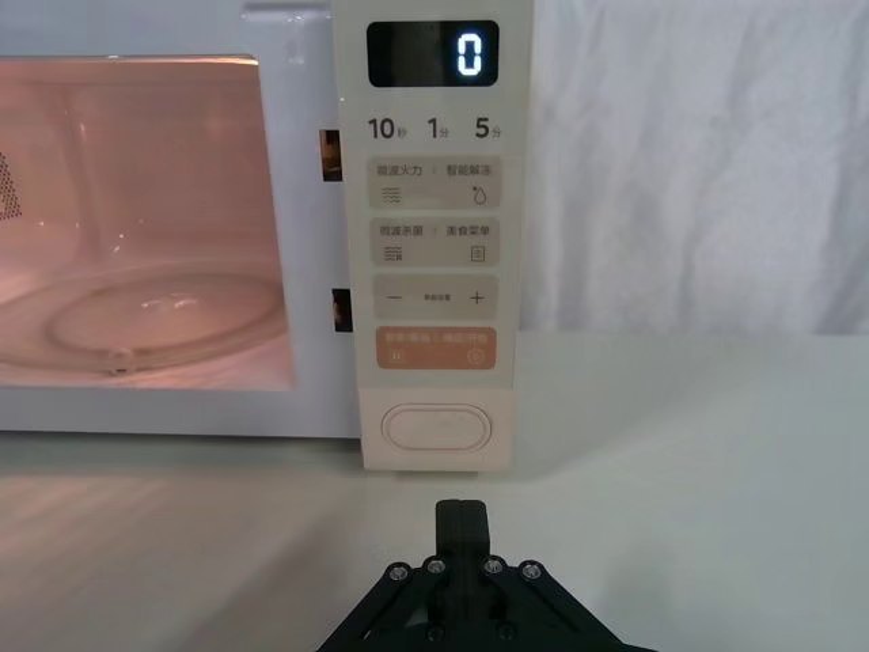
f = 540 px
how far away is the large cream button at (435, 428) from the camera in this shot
~28.1 cm.
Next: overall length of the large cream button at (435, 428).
~5.7 cm.
